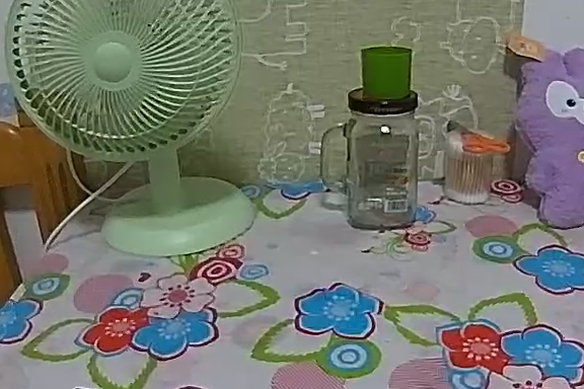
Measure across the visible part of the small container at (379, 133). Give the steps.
Real span ≈ 19.0 cm
Opposite edges: (369, 48), (369, 229)
Span in the image = 229 − 48 = 181 px
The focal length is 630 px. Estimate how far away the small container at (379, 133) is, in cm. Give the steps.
Depth = focal length × real span ÷ span in the image = 630 × 19.0 ÷ 181 = 66.1 cm
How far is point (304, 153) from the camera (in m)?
0.78
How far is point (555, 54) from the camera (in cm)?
73.0
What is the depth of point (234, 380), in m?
0.44
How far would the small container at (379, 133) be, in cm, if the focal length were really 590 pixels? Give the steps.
Depth = focal length × real span ÷ span in the image = 590 × 19.0 ÷ 181 = 61.9 cm
